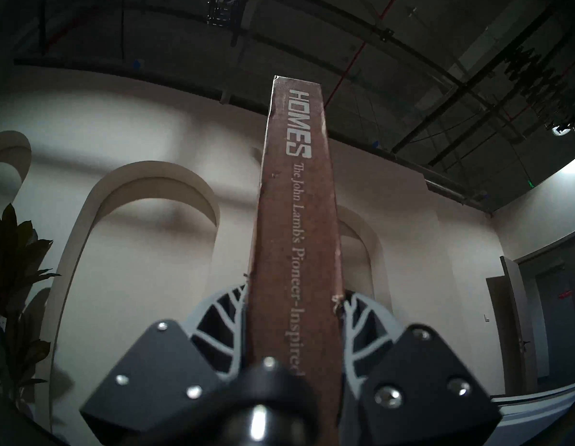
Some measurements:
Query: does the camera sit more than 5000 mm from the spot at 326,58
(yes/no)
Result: no
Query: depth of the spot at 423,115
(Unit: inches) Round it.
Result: approximately 154 in
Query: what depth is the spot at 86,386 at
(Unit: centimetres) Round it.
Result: approximately 96 cm
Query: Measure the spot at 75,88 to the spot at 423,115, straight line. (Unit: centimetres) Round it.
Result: approximately 490 cm
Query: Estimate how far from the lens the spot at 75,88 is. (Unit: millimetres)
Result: approximately 1500 mm
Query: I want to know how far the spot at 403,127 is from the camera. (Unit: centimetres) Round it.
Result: approximately 416 cm
